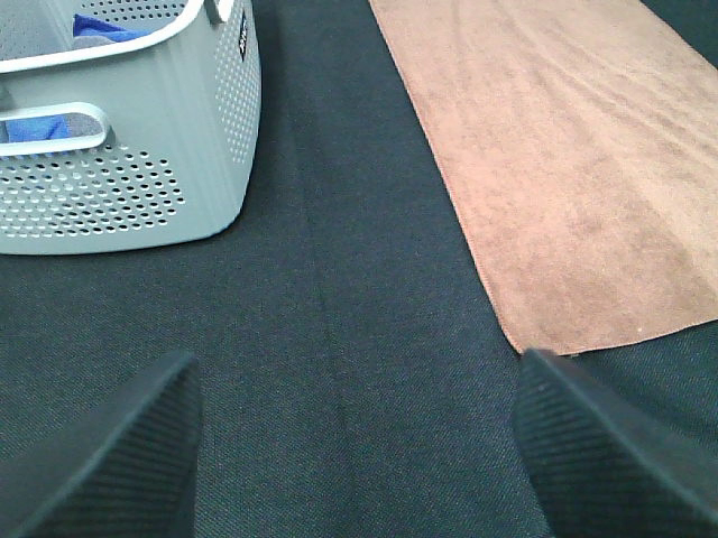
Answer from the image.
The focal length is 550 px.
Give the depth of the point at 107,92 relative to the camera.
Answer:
0.323 m
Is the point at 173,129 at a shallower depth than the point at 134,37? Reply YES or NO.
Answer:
YES
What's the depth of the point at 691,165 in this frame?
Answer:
0.496 m
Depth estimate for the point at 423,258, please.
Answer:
0.434 m
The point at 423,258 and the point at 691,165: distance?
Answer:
0.265 m
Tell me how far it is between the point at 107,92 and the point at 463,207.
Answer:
0.284 m
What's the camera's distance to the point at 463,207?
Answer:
0.471 m
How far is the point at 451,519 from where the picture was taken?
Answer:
0.311 m
